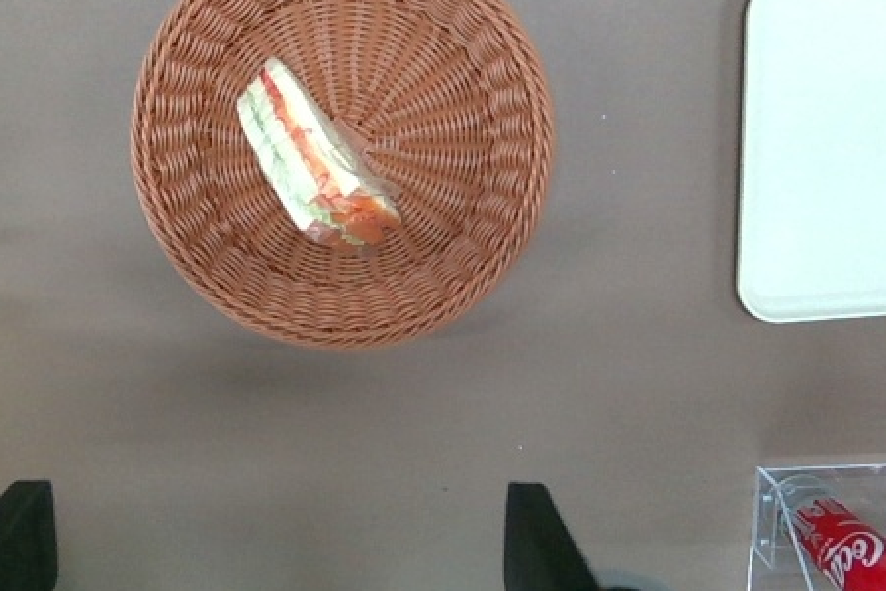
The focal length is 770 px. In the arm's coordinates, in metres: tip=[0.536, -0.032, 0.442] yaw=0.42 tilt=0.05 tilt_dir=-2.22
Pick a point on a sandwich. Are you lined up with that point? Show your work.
Sandwich: at (313, 157)
Spot straight below the gripper: (347, 228)
Offset right in the picture ≈ -0.021 m
Offset up in the picture ≈ 0.047 m
Picture right, in the arm's axes = (cos(yaw), sin(yaw)) = (cos(0.42), sin(0.42)) = (0.913, 0.408)
Picture up, in the arm's axes = (-sin(yaw), cos(yaw)) = (-0.408, 0.913)
Move = offset right × picture right + offset up × picture up = -0.021 × (0.913, 0.408) + 0.047 × (-0.408, 0.913) = (-0.038, 0.034) m
Goal = tip + move = (0.536, -0.032) + (-0.038, 0.034) = (0.498, 0.002) m
Length of the move = √((-0.038)² + 0.034²) = 0.051 m
Lined up (within 0.02 m)? 0.051 ≥ 0.02, so no
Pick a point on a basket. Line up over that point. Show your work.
Basket: at (200, 240)
Spot straight below the gripper: (347, 228)
Offset right in the picture ≈ -0.112 m
Offset up in the picture ≈ -0.019 m
Picture right, in the arm's axes = (cos(yaw), sin(yaw)) = (cos(0.42), sin(0.42)) = (0.913, 0.408)
Picture up, in the arm's axes = (-sin(yaw), cos(yaw)) = (-0.408, 0.913)
Move = offset right × picture right + offset up × picture up = -0.112 × (0.913, 0.408) + (-0.019) × (-0.408, 0.913) = (-0.095, -0.063) m
Goal = tip + move = (0.536, -0.032) + (-0.095, -0.063) = (0.441, -0.095) m
Length of the move = √((-0.095)² + (-0.063)²) = 0.114 m
Lined up to begin with (within 0.02 m)? 0.114 ≥ 0.02, so no
